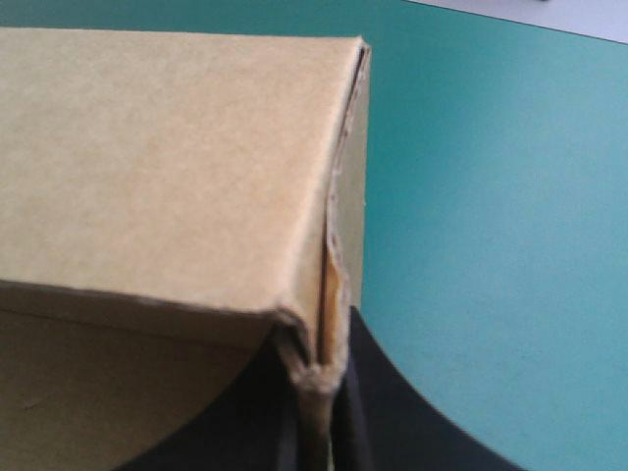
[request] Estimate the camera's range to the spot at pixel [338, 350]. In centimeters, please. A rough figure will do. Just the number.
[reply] 9
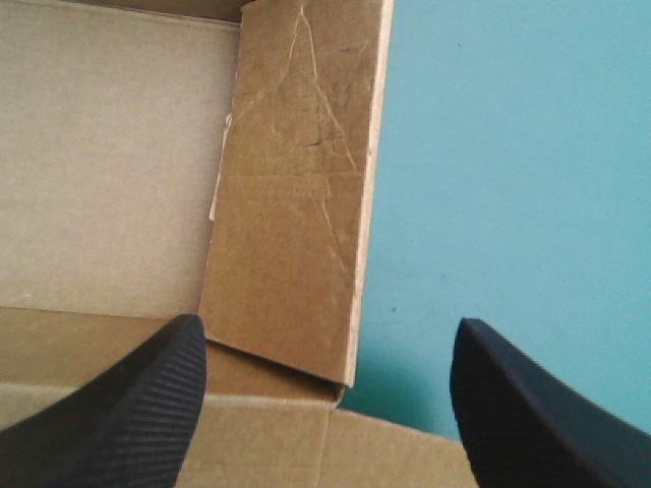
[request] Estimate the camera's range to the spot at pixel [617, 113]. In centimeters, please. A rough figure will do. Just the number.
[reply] 34
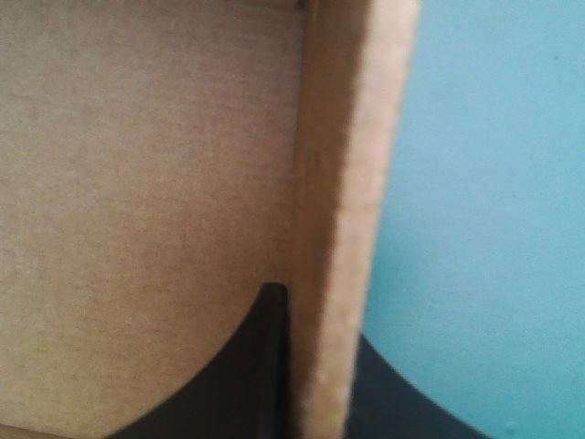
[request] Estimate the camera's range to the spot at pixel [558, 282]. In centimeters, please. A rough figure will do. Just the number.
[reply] 21
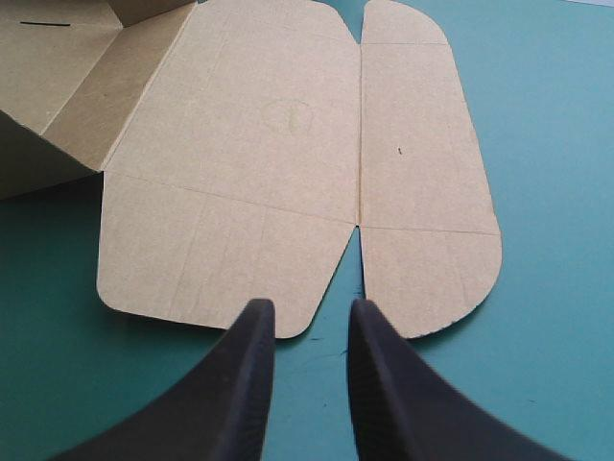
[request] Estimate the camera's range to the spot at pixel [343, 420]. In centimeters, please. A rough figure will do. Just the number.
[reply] 25
